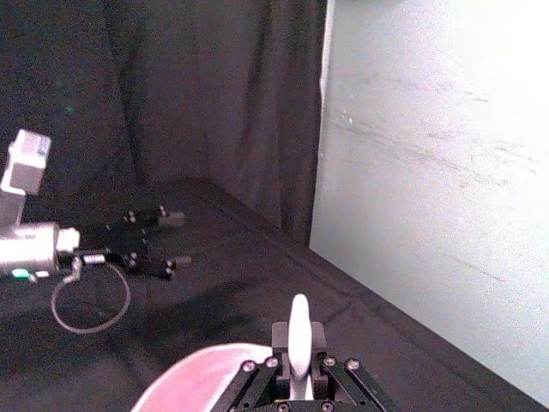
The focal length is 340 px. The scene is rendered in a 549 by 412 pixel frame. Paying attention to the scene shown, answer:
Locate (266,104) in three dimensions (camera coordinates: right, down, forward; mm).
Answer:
(-20, -274, 905)

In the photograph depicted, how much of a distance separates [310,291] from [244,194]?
527 millimetres

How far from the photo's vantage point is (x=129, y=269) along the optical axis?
40.7cm

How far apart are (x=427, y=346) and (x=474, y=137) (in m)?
0.423

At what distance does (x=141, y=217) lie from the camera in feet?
1.526

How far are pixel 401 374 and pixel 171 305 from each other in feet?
1.061

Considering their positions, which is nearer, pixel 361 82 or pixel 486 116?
pixel 486 116

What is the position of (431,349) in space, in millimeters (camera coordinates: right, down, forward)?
(204, 186, 435)

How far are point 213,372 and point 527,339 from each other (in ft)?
2.141

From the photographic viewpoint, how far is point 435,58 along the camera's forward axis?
0.669 m

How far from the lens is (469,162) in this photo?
666 millimetres

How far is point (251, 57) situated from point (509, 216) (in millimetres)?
671

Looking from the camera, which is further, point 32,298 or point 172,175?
point 172,175

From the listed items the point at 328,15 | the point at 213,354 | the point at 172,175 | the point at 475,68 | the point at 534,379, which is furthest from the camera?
the point at 172,175

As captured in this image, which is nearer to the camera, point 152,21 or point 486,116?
point 486,116

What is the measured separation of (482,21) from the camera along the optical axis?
591 mm

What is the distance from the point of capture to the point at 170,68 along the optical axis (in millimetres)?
796

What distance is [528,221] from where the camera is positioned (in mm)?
612

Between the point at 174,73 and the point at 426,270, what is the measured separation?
0.765 m

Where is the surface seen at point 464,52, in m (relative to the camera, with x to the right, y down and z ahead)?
(0.356, -0.288, 0.625)

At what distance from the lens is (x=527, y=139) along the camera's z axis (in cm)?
58.3

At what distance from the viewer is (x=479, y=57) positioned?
609 mm

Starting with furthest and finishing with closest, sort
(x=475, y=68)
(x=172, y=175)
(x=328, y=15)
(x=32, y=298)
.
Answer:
(x=172, y=175) > (x=328, y=15) > (x=475, y=68) > (x=32, y=298)
